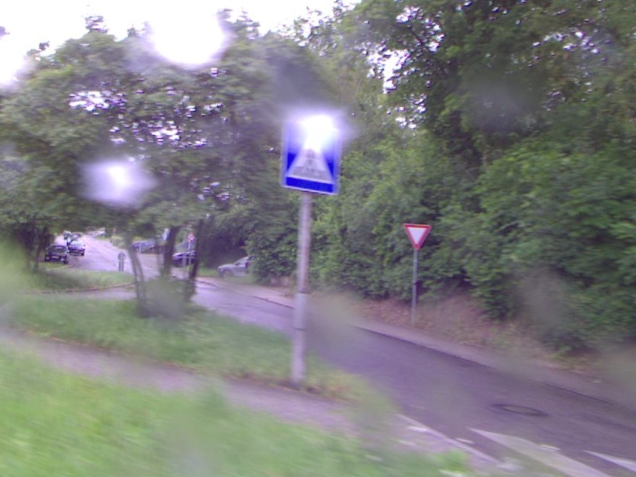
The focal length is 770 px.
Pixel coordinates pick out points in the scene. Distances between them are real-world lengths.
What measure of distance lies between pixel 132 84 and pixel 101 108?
6.77 ft

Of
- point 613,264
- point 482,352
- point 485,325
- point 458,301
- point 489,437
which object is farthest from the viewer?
point 458,301

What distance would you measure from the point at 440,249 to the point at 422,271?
222cm

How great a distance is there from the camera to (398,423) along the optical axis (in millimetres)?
8387

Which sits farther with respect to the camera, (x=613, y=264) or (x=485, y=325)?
(x=485, y=325)

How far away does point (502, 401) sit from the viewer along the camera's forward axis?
11.6m

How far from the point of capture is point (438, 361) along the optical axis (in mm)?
16538

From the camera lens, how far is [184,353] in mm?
10589

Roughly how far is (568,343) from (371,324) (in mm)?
8019

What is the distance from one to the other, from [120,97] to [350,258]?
722 inches

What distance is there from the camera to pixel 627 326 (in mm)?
15277

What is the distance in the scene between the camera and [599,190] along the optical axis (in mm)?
16097

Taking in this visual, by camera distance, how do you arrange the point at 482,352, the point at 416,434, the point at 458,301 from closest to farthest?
the point at 416,434 < the point at 482,352 < the point at 458,301

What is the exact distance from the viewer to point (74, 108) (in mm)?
11197

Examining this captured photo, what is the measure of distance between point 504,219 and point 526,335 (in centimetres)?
328

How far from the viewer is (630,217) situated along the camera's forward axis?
1637 centimetres

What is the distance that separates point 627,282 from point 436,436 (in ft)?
30.6

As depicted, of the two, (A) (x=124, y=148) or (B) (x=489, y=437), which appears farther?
(A) (x=124, y=148)

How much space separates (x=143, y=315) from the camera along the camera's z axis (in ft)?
43.9

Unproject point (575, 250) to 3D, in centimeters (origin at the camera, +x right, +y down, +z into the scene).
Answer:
(535, 26, 1663)

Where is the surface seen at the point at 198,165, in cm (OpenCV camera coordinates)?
(-177, -103, 1121)

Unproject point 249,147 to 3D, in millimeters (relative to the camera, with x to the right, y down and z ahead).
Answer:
(-1121, -1406, 12382)

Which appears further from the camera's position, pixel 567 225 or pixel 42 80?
pixel 567 225
